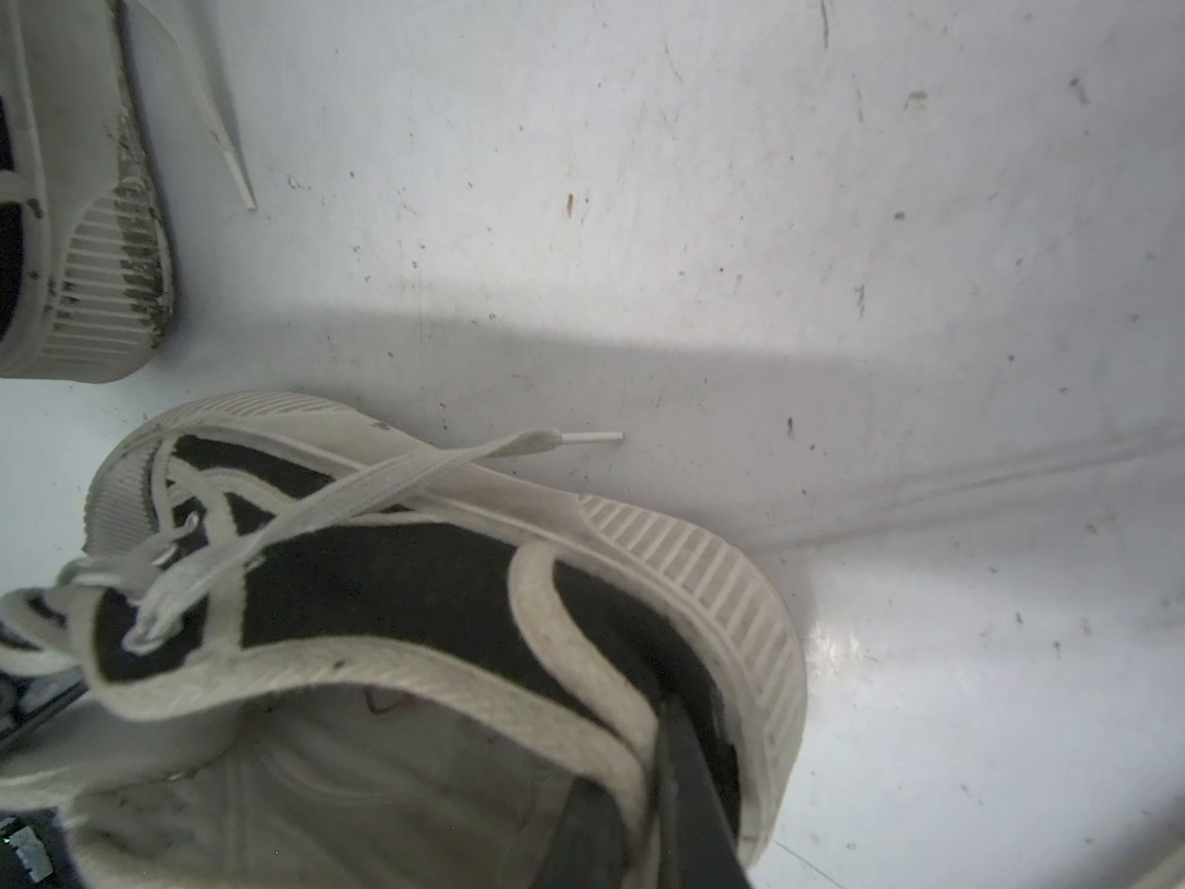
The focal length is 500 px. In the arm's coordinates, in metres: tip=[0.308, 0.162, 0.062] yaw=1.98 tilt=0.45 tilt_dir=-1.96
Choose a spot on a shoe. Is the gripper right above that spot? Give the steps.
Shoe: pixel (502, 637)
Going straight down, the gripper lands at: (701, 610)
Gap right in the image ≈ -0.023 m
Gap up in the image ≈ 0.021 m (measured parallel to the ground, though from here the point appears below the landing spot)
Image right, in the arm's axes = (cos(yaw), sin(yaw)) = (cos(1.98), sin(1.98)) = (-0.398, 0.917)
Image up, in the arm's axes = (-sin(yaw), cos(yaw)) = (-0.917, -0.398)
Move = gap right × image right + gap up × image up = -0.023 × (-0.398, 0.917) + 0.021 × (-0.917, -0.398) = (-0.010, -0.029) m
Goal = tip + move = (0.308, 0.162) + (-0.010, -0.029) = (0.298, 0.133) m
Distance to move = √((-0.010)² + (-0.029)²) = 0.031 m
Lined up (within 0.02 m)? 0.031 ≥ 0.02, so no
